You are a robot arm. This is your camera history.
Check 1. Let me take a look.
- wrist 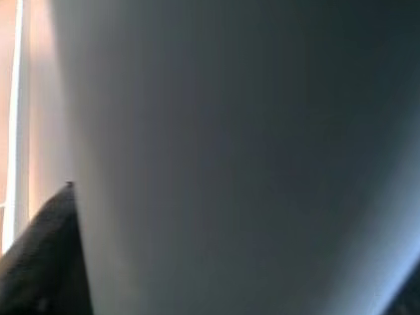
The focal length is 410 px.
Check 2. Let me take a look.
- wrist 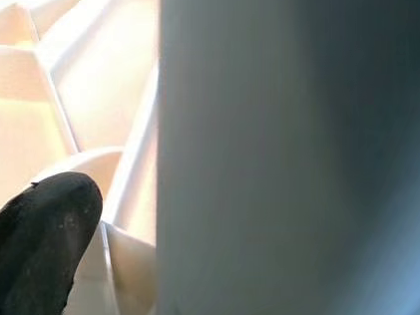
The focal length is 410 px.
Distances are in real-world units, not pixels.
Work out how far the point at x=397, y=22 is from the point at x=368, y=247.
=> approximately 0.059 m
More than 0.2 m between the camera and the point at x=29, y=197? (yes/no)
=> no
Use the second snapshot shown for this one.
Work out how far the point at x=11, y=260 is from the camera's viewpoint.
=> approximately 0.062 m
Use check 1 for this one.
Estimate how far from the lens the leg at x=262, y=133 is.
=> approximately 0.054 m
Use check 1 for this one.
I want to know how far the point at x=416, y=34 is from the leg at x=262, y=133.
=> approximately 0.022 m
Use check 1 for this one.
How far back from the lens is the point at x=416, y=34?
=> approximately 0.049 m
